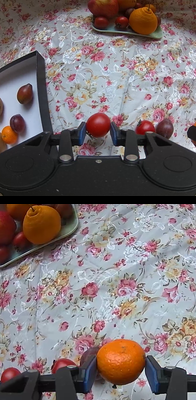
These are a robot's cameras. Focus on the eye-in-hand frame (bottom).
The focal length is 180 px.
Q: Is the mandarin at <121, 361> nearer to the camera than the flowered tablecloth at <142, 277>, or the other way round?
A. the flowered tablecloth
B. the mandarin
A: B
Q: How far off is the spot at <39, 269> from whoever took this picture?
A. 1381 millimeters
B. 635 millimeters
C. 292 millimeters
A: C
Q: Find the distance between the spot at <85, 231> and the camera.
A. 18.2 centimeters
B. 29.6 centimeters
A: B
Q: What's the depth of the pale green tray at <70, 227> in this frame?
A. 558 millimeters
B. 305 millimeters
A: B
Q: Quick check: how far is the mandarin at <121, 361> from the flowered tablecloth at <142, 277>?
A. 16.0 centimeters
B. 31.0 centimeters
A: A
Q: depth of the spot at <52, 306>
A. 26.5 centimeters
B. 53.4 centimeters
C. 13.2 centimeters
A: A
